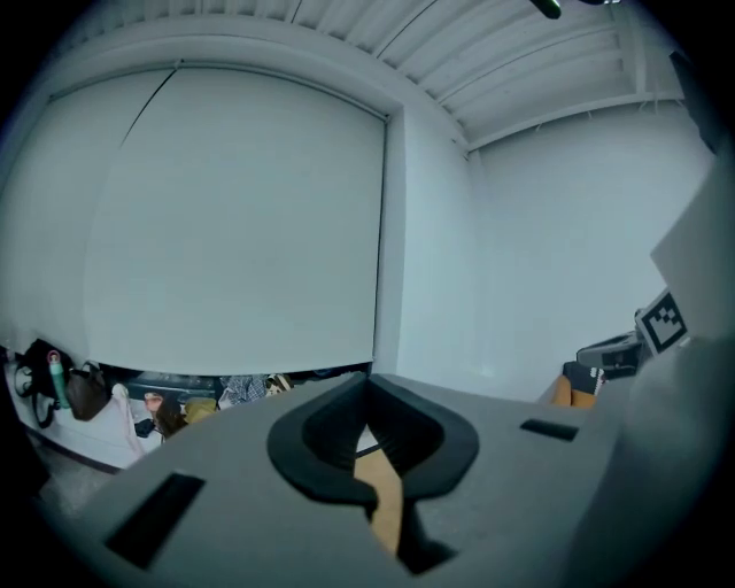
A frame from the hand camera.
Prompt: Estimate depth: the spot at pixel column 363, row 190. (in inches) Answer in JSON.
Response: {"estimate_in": 41.5}

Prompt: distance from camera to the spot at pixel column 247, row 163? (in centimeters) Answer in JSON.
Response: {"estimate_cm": 67.8}

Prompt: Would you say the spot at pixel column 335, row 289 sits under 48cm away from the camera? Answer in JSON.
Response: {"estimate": false}

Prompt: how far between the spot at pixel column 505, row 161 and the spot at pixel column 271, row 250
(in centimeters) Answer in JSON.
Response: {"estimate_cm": 223.4}

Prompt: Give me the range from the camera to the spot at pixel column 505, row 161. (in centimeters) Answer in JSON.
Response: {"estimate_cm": 123.2}

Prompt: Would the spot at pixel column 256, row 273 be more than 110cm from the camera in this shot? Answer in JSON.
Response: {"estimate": false}

